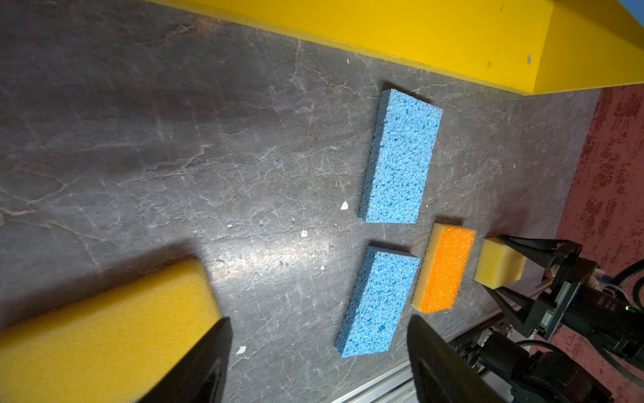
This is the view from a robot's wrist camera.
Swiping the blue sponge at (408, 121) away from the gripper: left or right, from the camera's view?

Right

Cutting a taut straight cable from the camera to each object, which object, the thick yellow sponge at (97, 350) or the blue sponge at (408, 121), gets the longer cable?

The blue sponge

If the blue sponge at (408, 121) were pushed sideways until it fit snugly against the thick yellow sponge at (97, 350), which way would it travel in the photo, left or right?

Left

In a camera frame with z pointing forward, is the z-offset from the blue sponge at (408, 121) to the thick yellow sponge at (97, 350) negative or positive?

Negative

